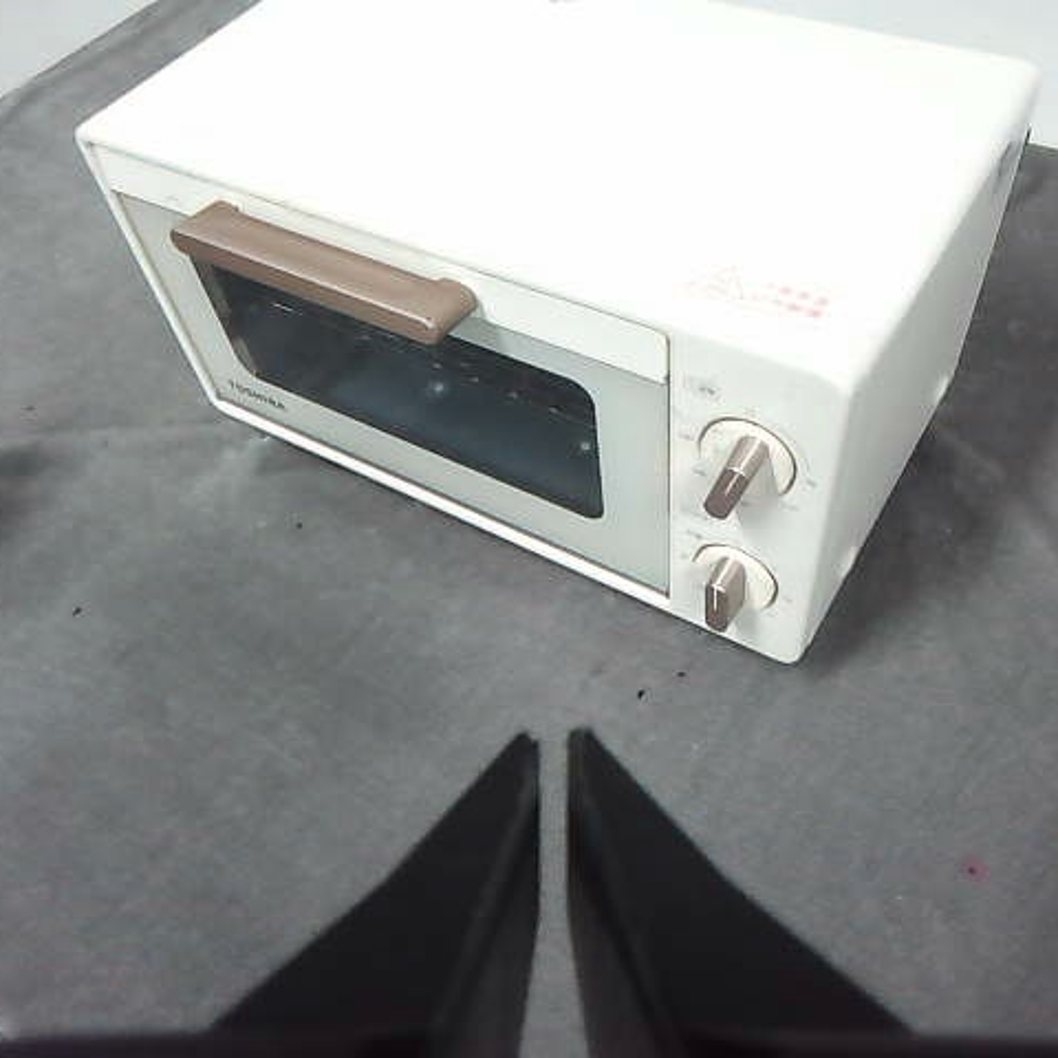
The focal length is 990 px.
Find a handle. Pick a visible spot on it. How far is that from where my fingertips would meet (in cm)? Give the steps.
Where the fingertips would meet: pixel (557, 764), depth: about 12.3 cm
Handle: pixel (415, 307), depth: about 36.8 cm
Forward = object depth - fingertip depth = 36.8 - 12.3 = 24.5 cm
Right of the fingertips: about -5.1 cm
Down from the fingertips: about -11.1 cm
Straight-line distance = sqrt(forward^2 + right^2 + down^2) = sqrt(24.5^2 + (-5.1)^2 + (-11.1)^2) = 27.4 cm
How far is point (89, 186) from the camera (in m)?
0.788
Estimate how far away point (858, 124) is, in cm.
38.9
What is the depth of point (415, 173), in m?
0.397
